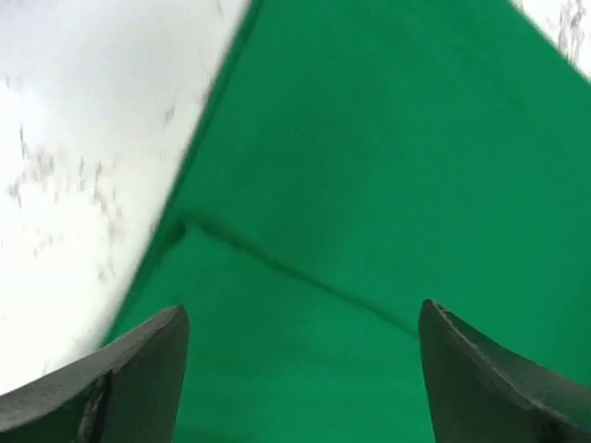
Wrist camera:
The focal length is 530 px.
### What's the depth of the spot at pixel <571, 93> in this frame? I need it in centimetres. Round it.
35 centimetres.

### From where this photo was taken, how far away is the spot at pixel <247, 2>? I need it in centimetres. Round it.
26 centimetres.

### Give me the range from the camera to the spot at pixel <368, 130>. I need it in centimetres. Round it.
30 centimetres.

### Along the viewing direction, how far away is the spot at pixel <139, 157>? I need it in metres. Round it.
0.25 metres.

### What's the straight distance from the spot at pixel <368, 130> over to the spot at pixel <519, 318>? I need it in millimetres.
189 millimetres.

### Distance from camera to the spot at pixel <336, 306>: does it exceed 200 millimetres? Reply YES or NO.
YES.

